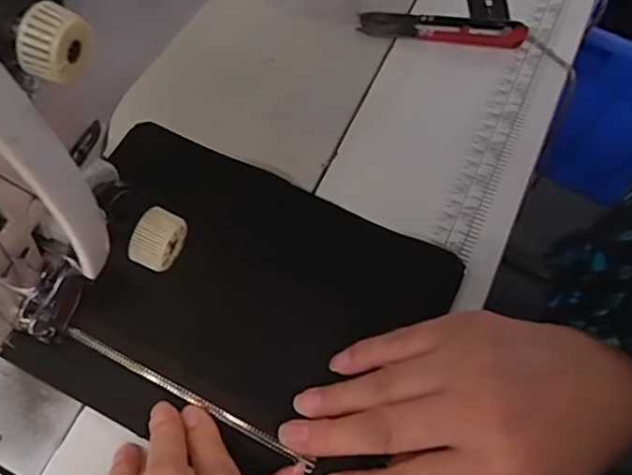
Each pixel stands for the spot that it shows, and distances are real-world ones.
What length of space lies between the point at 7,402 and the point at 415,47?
1.087 ft

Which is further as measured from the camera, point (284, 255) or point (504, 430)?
point (284, 255)

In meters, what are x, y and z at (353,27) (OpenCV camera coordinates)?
(0.024, -0.144, 0.399)

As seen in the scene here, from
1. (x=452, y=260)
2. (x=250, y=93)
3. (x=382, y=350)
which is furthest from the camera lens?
(x=250, y=93)

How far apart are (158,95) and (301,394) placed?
20.7 centimetres

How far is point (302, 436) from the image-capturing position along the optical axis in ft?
0.90

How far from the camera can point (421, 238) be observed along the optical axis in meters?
0.34

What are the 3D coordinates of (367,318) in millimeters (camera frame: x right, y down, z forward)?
(28, 46, 329)

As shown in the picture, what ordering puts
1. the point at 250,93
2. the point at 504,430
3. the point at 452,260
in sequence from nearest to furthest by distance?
the point at 504,430, the point at 452,260, the point at 250,93

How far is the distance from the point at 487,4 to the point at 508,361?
0.899 feet

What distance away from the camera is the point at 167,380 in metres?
0.29

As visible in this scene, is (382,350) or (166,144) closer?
(382,350)

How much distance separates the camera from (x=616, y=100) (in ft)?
1.73

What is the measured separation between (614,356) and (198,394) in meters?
0.19

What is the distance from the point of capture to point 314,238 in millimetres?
342

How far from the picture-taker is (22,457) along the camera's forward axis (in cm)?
26.8

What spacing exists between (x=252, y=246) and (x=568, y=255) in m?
0.17

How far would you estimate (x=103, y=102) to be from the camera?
0.565 feet

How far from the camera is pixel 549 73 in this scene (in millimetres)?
396

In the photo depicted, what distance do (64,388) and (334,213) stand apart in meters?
0.18

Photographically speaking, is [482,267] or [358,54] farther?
[358,54]

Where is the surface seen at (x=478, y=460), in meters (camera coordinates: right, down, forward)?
(0.062, 0.087, 0.231)

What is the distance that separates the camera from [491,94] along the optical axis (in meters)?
0.39
